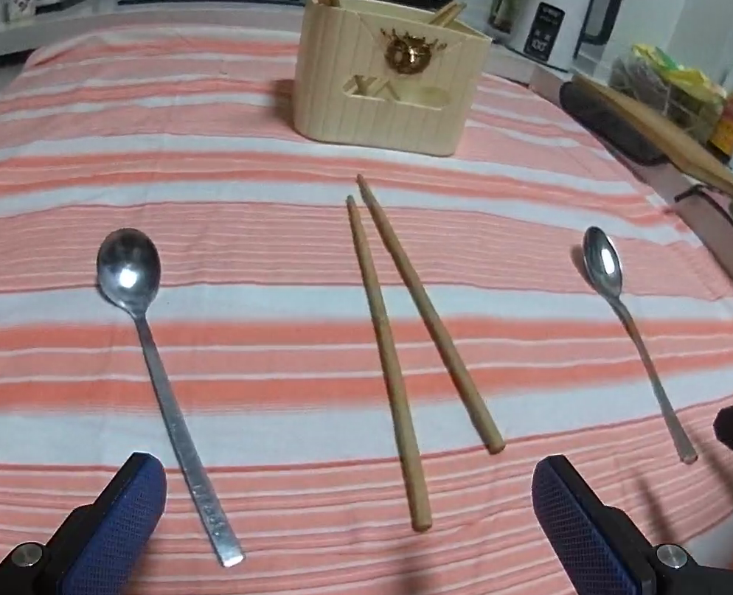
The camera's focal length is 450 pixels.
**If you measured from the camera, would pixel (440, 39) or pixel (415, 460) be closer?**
pixel (415, 460)

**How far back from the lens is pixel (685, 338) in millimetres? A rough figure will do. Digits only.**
304

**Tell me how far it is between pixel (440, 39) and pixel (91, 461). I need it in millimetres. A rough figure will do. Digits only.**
383

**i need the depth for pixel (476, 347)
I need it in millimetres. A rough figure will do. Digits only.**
243

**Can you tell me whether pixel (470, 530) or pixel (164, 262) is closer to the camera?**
pixel (470, 530)

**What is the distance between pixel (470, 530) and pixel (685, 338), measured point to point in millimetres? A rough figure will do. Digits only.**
266

